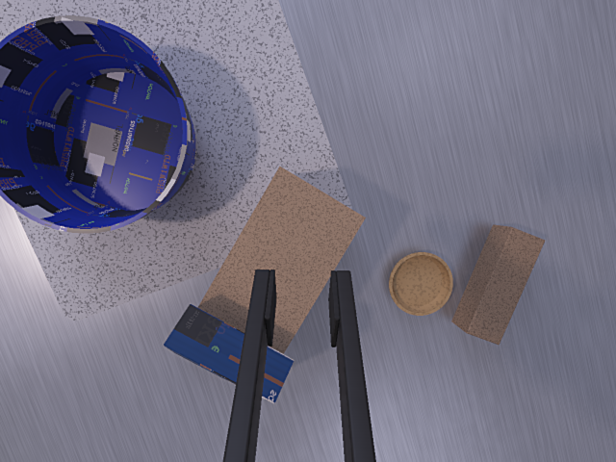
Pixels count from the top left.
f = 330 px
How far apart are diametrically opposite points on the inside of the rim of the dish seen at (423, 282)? 5 cm
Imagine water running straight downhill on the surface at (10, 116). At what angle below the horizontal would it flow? 80°
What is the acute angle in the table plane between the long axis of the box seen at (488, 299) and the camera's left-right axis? 69°
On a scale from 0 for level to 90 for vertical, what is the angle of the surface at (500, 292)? 0°
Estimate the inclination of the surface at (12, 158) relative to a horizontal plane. 80°
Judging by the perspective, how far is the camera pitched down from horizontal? 84°
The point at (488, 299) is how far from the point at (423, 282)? 5 cm
